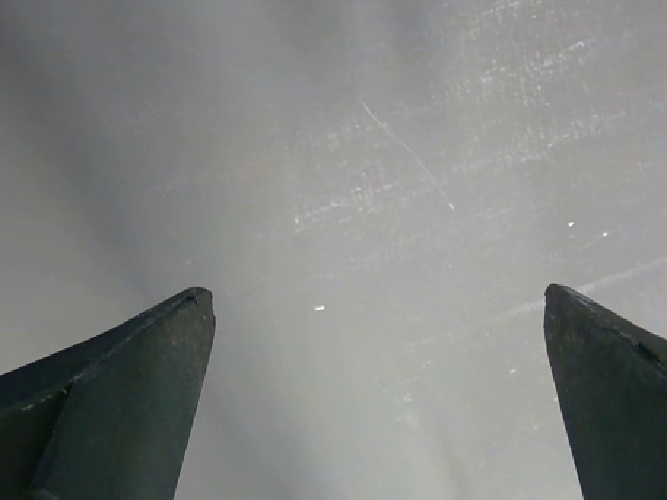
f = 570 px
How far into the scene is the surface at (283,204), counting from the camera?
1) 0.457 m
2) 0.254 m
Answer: 2)
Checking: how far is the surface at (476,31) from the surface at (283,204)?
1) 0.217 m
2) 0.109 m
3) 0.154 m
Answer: 2)
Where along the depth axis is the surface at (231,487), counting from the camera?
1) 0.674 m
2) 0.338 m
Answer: 2)
